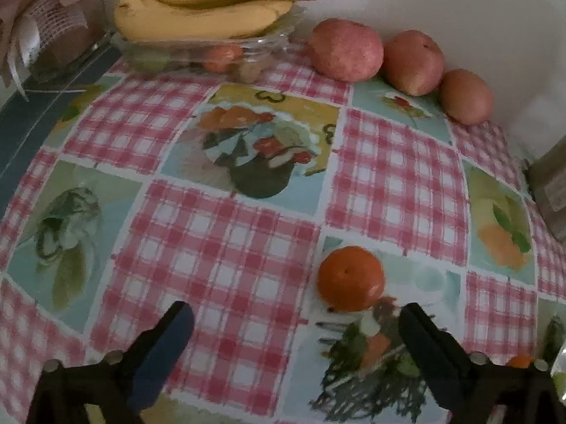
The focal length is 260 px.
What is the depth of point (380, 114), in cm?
21.7
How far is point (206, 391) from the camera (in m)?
0.12
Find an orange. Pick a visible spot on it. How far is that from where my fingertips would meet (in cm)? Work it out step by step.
Where the fingertips would meet: pixel (294, 295), depth: about 13.1 cm
Orange: pixel (351, 280), depth: about 12.5 cm
Forward = object depth - fingertip depth = 12.5 - 13.1 = -0.6 cm
Right of the fingertips: about 2.9 cm
Down from the fingertips: about -0.9 cm
Distance = sqrt(forward^2 + right^2 + down^2) = sqrt((-0.6)^2 + 2.9^2 + (-0.9)^2) = 3.1 cm
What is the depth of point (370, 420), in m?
0.12
